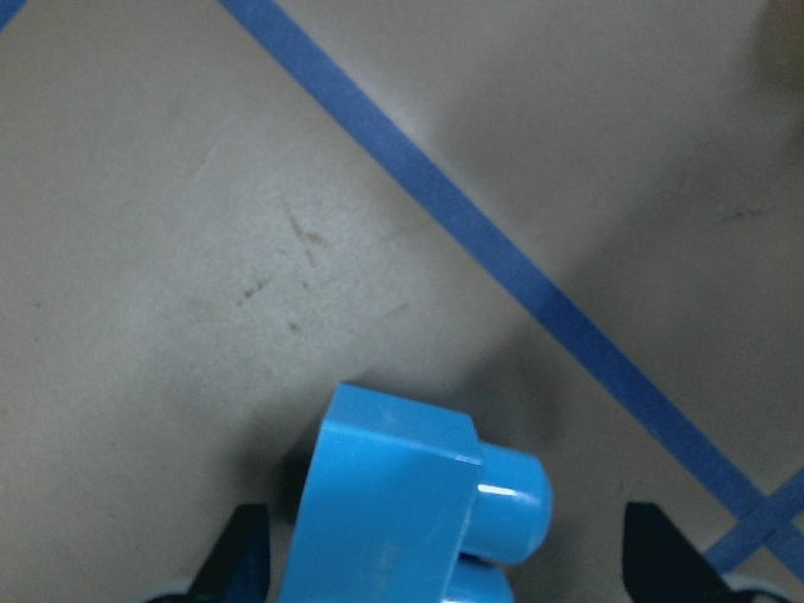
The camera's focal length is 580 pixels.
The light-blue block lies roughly 3.5 cm from the fingertips.
